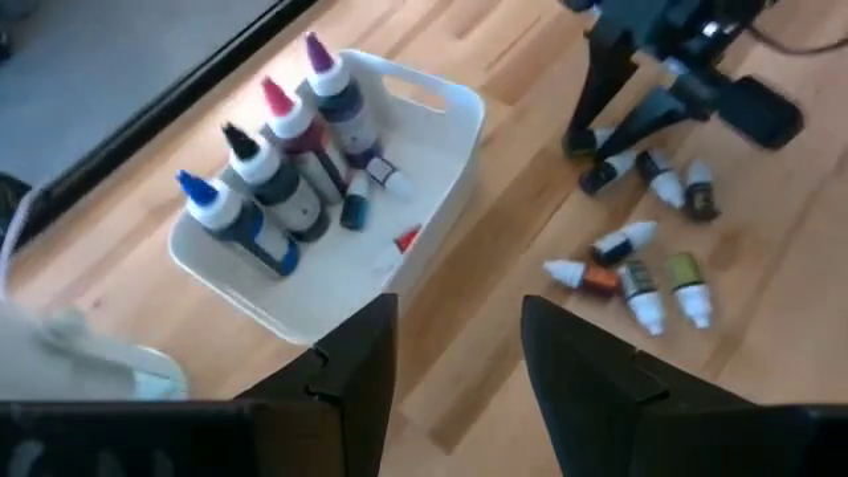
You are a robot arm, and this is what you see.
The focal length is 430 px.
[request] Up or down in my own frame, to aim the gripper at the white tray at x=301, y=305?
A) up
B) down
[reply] B) down
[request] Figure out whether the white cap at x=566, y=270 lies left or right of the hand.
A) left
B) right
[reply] B) right
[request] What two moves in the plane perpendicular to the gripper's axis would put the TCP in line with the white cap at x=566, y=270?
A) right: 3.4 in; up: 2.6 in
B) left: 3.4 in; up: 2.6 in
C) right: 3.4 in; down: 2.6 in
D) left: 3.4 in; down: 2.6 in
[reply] C) right: 3.4 in; down: 2.6 in
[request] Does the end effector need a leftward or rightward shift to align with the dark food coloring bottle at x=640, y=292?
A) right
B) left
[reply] A) right
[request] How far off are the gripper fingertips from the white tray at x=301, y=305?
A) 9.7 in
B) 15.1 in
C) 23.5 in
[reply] A) 9.7 in
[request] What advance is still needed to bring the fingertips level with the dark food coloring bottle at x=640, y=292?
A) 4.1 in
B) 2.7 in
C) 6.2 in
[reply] C) 6.2 in
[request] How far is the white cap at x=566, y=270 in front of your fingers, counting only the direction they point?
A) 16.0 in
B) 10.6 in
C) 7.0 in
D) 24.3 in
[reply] C) 7.0 in
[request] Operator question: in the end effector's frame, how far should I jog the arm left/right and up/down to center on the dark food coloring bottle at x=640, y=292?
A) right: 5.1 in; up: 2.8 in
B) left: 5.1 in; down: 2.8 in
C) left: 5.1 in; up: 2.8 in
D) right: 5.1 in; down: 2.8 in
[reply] D) right: 5.1 in; down: 2.8 in
